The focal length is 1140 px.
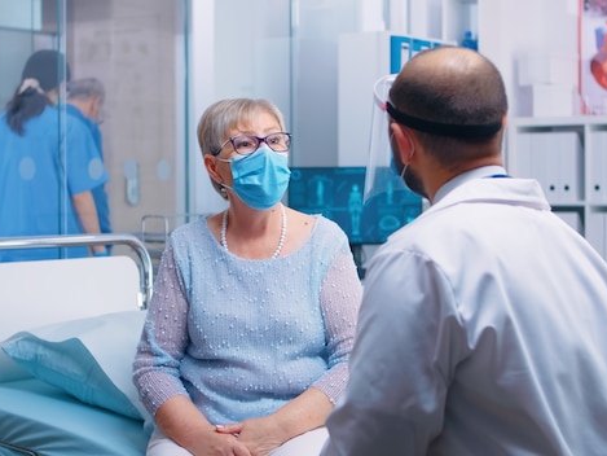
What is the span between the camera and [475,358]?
5.09ft

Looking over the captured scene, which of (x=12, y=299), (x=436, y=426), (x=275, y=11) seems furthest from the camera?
(x=275, y=11)

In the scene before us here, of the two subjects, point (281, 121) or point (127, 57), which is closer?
point (281, 121)

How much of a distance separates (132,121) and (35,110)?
1.88 feet

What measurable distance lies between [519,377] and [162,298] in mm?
1302

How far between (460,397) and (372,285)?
198mm

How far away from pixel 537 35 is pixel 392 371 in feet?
16.6

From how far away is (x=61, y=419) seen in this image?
2831mm

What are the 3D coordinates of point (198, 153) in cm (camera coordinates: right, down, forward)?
(-46, -33, 503)

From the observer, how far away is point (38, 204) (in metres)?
4.26

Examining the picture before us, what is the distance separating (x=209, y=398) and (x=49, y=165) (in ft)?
6.31

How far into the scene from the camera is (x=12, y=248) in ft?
10.7

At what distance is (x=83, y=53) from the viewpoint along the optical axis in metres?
4.48

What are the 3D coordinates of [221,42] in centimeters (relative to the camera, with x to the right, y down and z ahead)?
(-37, -85, 519)

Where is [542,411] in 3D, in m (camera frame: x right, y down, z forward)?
(0.33, 0.25, 1.56)

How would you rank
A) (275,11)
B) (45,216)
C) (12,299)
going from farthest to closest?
(275,11) > (45,216) > (12,299)

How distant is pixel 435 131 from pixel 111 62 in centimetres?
321

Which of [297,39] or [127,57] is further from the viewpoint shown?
[297,39]

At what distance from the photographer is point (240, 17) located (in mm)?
5328

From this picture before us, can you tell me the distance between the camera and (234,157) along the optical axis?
107 inches

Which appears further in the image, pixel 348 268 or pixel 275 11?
pixel 275 11

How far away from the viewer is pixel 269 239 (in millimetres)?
2773

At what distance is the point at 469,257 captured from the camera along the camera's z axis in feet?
5.10
